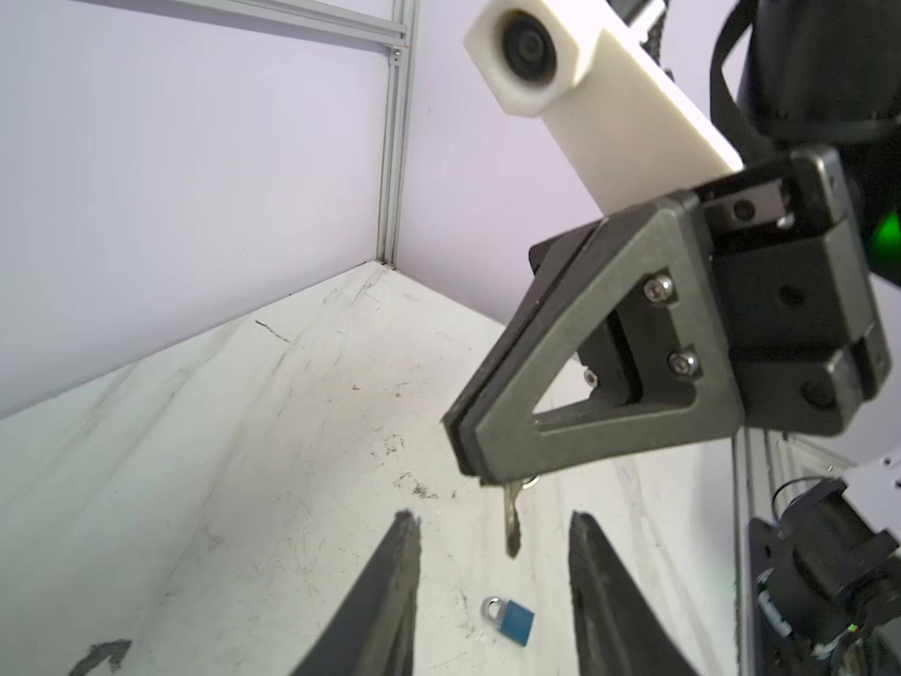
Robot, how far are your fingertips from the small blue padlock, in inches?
The fingertips are 13.2 inches from the small blue padlock.
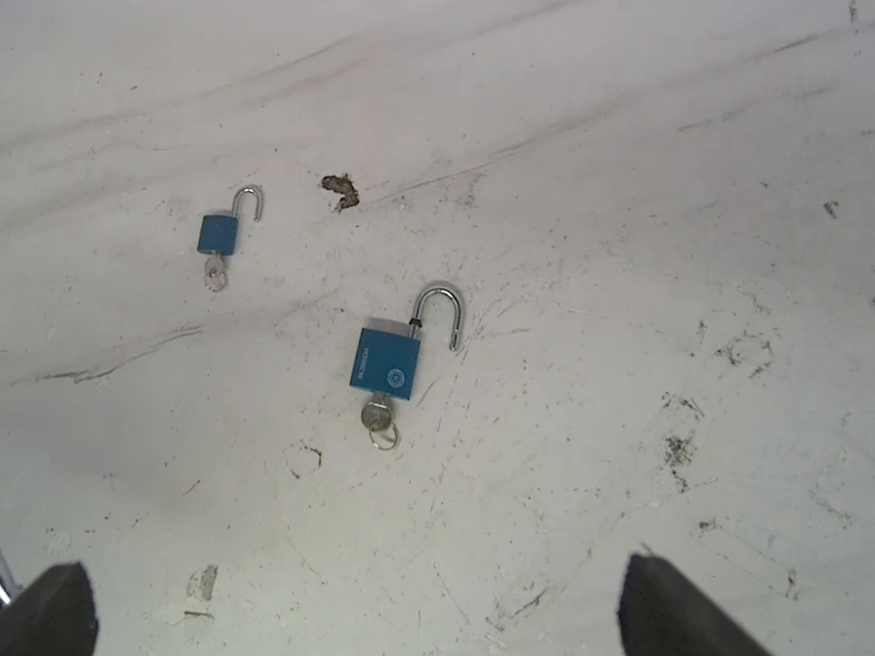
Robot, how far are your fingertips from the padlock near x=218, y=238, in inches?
The fingertips are 13.5 inches from the padlock near x=218, y=238.
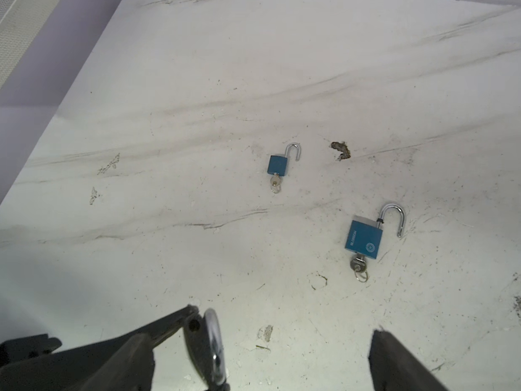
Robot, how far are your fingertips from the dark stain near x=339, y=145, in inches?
The fingertips are 13.5 inches from the dark stain near x=339, y=145.
